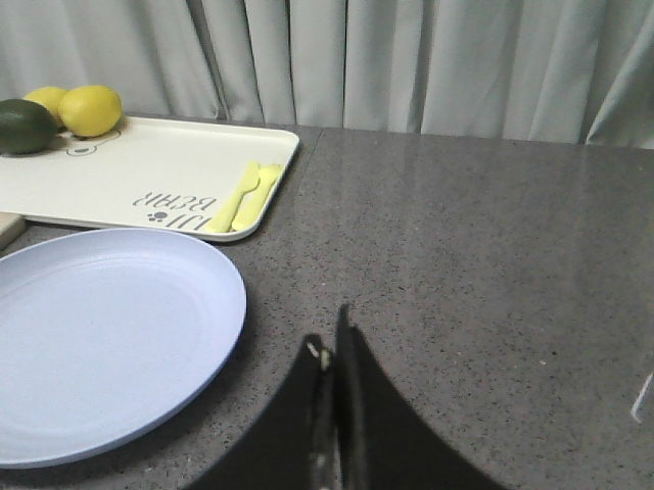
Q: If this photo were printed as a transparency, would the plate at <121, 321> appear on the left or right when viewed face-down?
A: right
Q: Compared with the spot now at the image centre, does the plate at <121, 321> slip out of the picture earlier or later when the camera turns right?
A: earlier
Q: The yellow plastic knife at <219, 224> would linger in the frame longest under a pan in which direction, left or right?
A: left
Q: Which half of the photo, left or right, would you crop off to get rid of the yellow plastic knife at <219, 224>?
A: left
